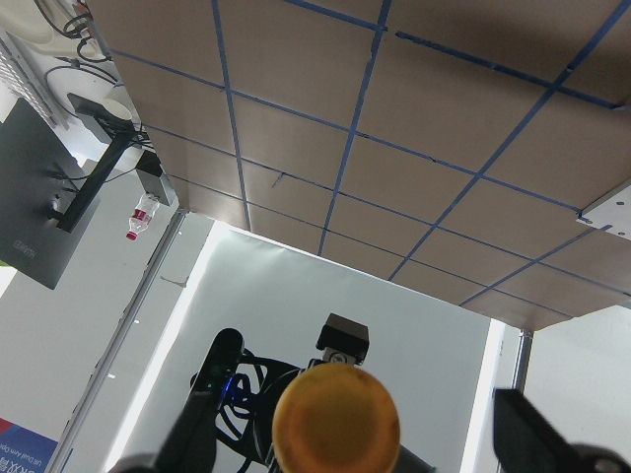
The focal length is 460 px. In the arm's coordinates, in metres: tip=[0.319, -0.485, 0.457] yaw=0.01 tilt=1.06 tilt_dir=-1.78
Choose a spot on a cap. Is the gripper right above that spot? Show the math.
Cap: pixel (338, 420)
Going straight down, the gripper lands: above the picture
Gap right in the picture ≈ -0.002 m
Gap up in the picture ≈ -0.002 m
Picture right, in the arm's axes = (cos(yaw), sin(yaw)) = (cos(0.01), sin(0.01)) = (1.000, 0.010)
Picture up, in the arm's axes = (-sin(yaw), cos(yaw)) = (-0.010, 1.000)
Move = gap right · picture right + gap up · picture up = -0.002 · (1.000, 0.010) + (-0.002) · (-0.010, 1.000) = (-0.002, -0.002) m
New position = tip + move = (0.319, -0.485) + (-0.002, -0.002) = (0.317, -0.487) m
Length of the move = √((-0.002)² + (-0.002)²) = 0.003 m
Lined up (within 0.02 m)? 0.003 < 0.02, so yes
